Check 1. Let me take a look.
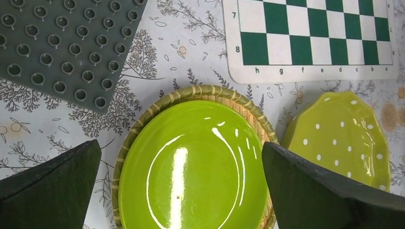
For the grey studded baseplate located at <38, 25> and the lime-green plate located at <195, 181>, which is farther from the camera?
The lime-green plate.

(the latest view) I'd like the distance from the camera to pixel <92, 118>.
~22.5 centimetres.

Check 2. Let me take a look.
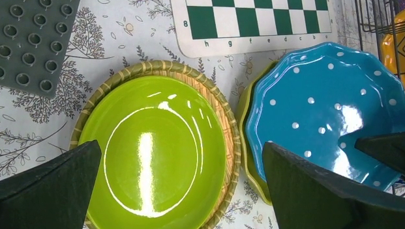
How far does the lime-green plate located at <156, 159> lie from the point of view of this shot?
~25.6 centimetres.

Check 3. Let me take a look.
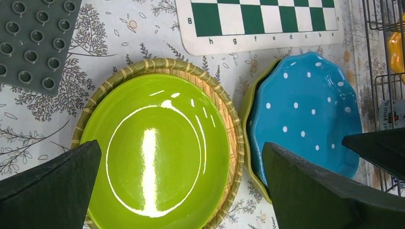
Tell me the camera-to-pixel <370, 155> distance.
~35.3 centimetres.

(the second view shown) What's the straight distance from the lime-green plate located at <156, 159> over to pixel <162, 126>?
~3.1 centimetres.

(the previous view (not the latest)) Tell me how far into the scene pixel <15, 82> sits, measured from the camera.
~19.3 centimetres.

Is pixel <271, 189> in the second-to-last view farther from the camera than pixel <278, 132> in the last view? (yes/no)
No.

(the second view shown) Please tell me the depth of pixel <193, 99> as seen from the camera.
~27.2 centimetres.

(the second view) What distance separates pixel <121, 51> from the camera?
~25.5 centimetres.

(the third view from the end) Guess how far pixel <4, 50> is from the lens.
~18.8 centimetres.

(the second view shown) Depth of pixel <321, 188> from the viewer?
~8.8 centimetres.

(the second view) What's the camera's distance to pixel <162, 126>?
~26.1 centimetres.

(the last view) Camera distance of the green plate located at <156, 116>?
~25.0 centimetres.

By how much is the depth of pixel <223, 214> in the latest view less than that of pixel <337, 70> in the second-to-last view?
6.7 centimetres.

